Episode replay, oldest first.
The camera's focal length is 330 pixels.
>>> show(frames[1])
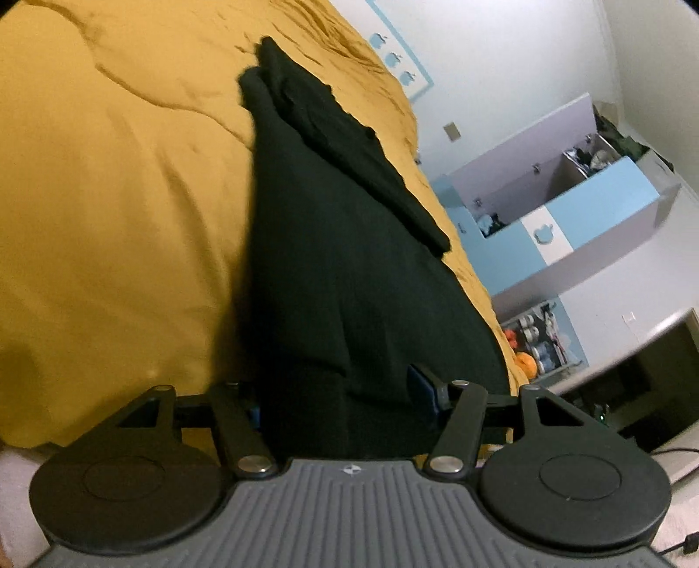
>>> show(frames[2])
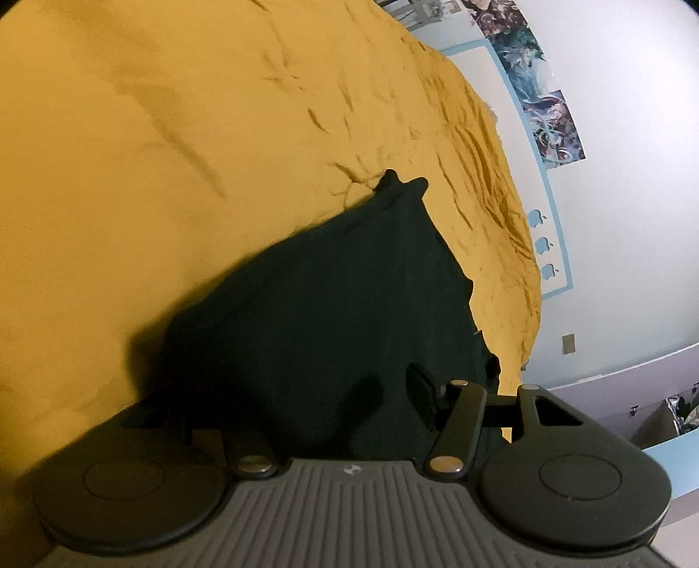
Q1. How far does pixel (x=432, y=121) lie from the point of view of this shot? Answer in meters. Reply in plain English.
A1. The camera is separated from pixel (x=432, y=121) by 0.83 m.

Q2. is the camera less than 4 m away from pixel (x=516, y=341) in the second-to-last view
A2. yes

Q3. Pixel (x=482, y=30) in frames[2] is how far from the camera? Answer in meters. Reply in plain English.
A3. Looking through the camera, pixel (x=482, y=30) in frames[2] is about 1.21 m away.

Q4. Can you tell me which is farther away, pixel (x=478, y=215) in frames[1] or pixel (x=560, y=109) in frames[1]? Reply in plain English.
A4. Between pixel (x=478, y=215) in frames[1] and pixel (x=560, y=109) in frames[1], the greater distance from the camera belongs to pixel (x=478, y=215) in frames[1].

